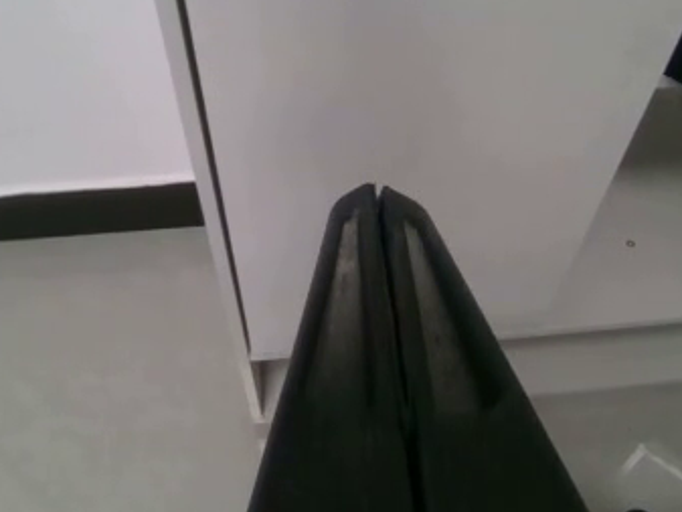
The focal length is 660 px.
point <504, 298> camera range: 42.1 centimeters.
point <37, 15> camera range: 46.4 centimeters.
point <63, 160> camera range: 56.6 centimeters.
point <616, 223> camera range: 49.7 centimeters.
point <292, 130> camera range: 28.8 centimeters.
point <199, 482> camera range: 51.7 centimeters.
